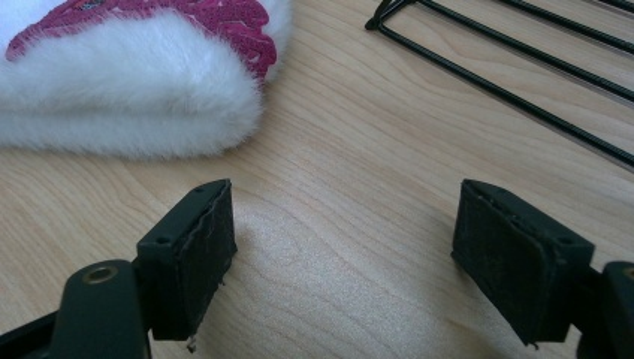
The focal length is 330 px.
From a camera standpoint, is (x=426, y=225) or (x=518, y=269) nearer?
(x=518, y=269)

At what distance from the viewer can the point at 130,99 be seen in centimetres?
10.4

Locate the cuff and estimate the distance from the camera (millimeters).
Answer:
(141, 90), 102 millimeters

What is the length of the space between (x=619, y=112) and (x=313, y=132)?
122 mm

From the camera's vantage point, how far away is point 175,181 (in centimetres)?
11.7

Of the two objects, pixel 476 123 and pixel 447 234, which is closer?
pixel 447 234

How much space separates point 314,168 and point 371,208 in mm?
25

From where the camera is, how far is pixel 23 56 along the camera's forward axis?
0.334 ft

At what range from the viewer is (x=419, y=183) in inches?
4.54

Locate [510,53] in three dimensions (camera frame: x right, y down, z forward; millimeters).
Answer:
(88, -57, 147)

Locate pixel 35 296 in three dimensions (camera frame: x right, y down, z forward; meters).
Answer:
(-0.085, 0.036, 0.097)

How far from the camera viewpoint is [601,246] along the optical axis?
0.103 m

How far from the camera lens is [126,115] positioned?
11.2cm

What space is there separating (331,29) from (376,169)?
0.268ft

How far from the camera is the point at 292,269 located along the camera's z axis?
0.330ft

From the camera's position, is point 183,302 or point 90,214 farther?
point 90,214

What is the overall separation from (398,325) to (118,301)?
7.2 cm

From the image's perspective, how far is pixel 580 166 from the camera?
118mm
